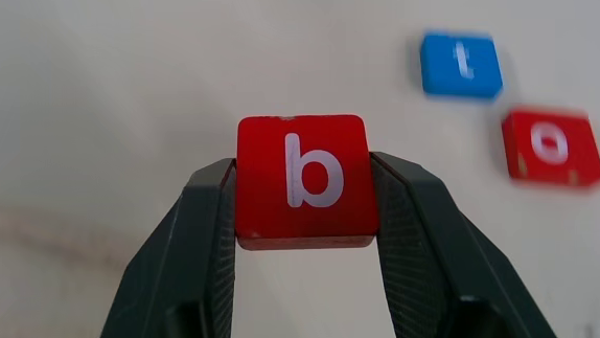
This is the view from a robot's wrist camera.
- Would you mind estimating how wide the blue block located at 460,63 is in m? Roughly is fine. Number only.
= 0.03
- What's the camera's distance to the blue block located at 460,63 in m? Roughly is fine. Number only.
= 0.18
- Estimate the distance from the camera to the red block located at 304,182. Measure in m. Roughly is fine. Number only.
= 0.10
